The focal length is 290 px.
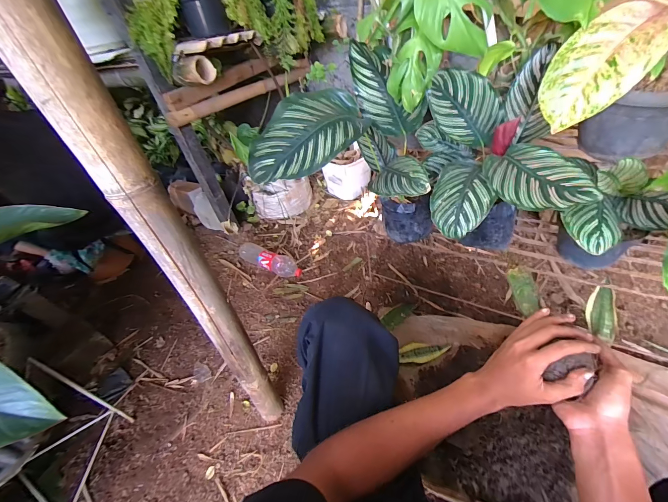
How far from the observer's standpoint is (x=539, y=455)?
70.0 cm

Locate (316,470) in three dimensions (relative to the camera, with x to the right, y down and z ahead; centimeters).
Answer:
(-2.0, 25.6, 34.3)

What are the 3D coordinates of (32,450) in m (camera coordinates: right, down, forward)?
(-0.605, 0.399, 0.591)

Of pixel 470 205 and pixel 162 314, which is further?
pixel 162 314

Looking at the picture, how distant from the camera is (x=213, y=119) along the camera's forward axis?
166.9 cm

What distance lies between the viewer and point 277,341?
3.460 feet

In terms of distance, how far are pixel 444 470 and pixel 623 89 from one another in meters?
0.824

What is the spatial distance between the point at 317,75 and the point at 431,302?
0.803 metres

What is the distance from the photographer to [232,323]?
22.19 inches

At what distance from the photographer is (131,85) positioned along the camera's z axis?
1181 mm

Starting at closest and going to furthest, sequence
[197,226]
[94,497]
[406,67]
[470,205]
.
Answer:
[406,67] < [470,205] < [94,497] < [197,226]

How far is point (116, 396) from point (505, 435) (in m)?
1.142

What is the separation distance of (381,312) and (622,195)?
0.699m

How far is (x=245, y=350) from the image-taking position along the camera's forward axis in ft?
2.042

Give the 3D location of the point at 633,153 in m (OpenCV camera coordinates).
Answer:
(0.676, -0.220, 0.665)

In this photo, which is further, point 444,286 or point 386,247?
point 386,247

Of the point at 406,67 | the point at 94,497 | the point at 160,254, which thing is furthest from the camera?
the point at 94,497

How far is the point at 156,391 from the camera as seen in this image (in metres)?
0.958

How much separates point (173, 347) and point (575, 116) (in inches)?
51.40

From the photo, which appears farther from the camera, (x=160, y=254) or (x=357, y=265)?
(x=357, y=265)

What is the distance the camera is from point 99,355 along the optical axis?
1.042m

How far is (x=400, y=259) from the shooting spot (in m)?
1.246

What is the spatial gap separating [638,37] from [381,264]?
0.904 m
